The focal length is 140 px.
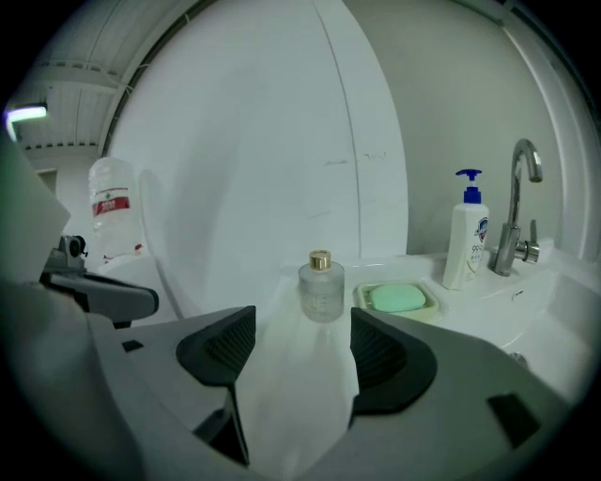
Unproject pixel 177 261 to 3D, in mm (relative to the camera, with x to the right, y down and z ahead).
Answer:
(-521, 92, 486)

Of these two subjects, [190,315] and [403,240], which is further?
[190,315]

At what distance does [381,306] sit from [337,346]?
84 mm

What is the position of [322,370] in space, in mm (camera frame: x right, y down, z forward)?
(25, 154, 131)

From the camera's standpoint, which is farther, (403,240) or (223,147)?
(223,147)

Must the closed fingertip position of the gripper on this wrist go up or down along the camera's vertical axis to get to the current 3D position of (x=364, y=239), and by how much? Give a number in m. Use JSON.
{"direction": "up", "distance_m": 0.055}

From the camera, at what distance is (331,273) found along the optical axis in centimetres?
18.7

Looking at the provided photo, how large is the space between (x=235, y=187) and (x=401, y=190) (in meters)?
0.364

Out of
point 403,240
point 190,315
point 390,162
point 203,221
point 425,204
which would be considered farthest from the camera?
point 190,315

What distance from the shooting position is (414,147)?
254 mm

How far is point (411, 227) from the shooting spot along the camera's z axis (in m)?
0.305

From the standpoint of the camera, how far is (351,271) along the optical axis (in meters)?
0.259

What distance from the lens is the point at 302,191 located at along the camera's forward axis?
279mm

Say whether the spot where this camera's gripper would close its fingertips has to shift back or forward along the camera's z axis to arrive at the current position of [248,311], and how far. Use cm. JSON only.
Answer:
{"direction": "back", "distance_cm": 2.6}

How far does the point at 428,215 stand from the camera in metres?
0.281

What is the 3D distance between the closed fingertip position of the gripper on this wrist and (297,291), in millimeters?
159

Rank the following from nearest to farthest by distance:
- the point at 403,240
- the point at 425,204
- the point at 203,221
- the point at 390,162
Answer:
the point at 390,162 → the point at 403,240 → the point at 425,204 → the point at 203,221

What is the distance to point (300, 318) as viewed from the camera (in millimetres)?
209

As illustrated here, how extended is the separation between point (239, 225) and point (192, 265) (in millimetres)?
303

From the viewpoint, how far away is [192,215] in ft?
1.279

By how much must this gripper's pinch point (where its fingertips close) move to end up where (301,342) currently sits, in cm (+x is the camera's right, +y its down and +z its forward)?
(0.8, 8.9, 6.5)

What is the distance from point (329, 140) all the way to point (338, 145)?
0.068 feet

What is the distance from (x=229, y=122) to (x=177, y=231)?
42.7 cm

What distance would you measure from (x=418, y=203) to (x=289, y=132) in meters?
0.343

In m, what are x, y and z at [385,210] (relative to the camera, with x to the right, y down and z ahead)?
(0.159, -0.055, 0.242)

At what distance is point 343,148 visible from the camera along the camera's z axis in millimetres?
238

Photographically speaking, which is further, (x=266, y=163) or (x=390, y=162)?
(x=266, y=163)
